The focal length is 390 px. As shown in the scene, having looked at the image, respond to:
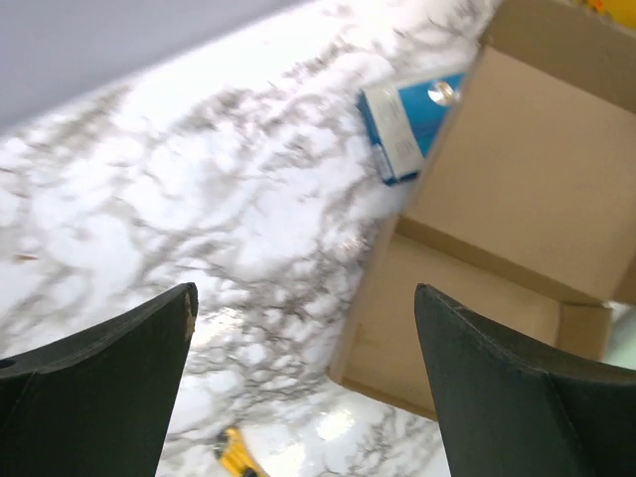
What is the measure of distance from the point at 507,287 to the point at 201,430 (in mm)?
388

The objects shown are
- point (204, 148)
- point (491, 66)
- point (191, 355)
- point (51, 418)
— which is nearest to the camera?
point (51, 418)

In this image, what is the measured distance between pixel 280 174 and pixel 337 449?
0.32m

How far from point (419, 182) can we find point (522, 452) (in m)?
0.34

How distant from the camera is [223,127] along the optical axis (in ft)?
1.50

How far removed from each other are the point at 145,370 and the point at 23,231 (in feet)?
1.36

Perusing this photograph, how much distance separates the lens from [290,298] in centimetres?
43.9

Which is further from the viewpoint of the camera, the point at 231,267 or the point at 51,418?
the point at 231,267

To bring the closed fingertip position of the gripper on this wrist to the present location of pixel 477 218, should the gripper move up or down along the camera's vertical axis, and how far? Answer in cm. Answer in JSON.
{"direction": "up", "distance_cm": 4.5}

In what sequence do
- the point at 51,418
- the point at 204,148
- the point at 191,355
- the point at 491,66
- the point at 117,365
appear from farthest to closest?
the point at 204,148 → the point at 191,355 → the point at 491,66 → the point at 117,365 → the point at 51,418

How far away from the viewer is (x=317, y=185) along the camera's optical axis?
46.1 cm

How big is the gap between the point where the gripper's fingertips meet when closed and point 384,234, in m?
0.29

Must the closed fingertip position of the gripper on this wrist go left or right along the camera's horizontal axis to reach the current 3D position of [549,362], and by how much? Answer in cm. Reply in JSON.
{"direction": "right", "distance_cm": 5.1}

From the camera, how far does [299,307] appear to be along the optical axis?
43.9 cm

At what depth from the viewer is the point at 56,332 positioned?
1.326 ft

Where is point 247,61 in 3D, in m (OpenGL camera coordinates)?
(-0.089, 0.223, -0.473)

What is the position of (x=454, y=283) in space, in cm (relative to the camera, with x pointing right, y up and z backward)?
(16.0, -4.8, -46.5)

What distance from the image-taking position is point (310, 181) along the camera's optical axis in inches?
18.14

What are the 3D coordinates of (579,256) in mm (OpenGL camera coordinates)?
(277, -15, -411)

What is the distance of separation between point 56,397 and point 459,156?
1.280 ft

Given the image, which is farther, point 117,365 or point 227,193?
point 227,193

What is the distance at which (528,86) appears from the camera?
1.245 ft

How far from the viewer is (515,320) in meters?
0.47

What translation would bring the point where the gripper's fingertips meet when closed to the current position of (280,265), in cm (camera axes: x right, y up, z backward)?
(-3.9, -0.7, -29.3)

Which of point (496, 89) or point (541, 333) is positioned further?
point (541, 333)

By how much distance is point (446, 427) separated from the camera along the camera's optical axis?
114mm

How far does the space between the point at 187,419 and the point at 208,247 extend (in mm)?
184
